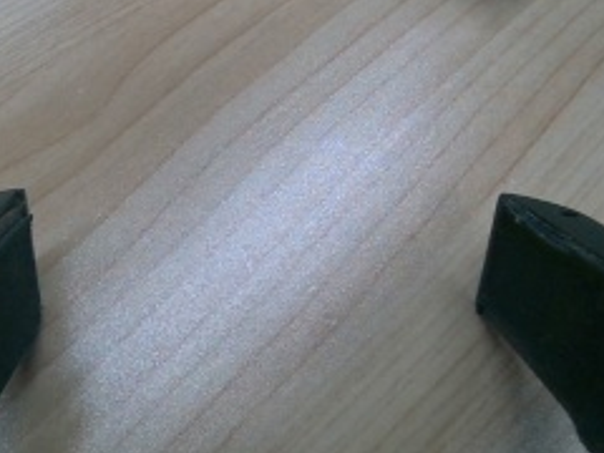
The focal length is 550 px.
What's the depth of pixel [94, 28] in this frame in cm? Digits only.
12.5

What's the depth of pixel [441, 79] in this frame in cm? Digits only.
13.3

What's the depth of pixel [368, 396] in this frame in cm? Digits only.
9.9

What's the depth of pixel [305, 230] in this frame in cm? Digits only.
11.1

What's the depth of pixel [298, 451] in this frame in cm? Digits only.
9.2

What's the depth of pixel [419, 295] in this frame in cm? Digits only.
10.9

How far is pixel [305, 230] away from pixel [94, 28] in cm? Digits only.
7.1

